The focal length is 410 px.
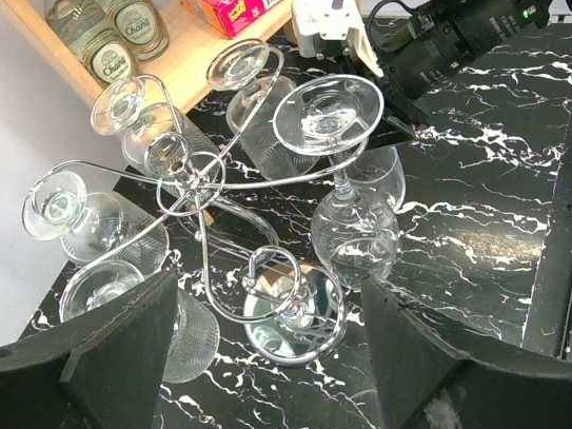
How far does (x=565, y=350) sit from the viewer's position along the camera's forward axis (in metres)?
0.465

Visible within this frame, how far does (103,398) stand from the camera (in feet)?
0.270

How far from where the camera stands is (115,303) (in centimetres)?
10.5

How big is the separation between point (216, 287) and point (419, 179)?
1.128 feet

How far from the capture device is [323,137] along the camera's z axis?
261 millimetres

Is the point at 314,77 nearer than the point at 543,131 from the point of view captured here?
No

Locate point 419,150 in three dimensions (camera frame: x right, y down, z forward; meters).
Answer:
(0.205, -0.099, 0.642)

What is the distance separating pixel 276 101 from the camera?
1.097ft

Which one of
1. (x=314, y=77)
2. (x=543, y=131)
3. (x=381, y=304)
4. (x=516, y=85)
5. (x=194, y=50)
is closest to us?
(x=381, y=304)

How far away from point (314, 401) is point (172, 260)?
313mm

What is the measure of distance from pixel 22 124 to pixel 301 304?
485 millimetres

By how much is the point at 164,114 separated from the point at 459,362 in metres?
0.331

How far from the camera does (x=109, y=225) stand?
33.4 cm

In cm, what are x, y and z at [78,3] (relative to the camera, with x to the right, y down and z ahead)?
(-23.2, -23.6, 45.6)

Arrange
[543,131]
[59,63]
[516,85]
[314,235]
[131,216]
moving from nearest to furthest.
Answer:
[131,216]
[314,235]
[59,63]
[543,131]
[516,85]

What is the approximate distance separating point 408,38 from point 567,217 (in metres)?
0.367

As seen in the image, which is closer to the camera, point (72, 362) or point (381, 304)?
point (72, 362)

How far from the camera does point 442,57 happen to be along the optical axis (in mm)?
328

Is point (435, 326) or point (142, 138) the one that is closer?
point (435, 326)

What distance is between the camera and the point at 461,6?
0.302 meters

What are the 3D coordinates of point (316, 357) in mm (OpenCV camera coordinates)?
(39, 186, 527)

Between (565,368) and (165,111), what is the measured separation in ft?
1.122

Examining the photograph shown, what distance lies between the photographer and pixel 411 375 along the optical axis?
0.096 metres
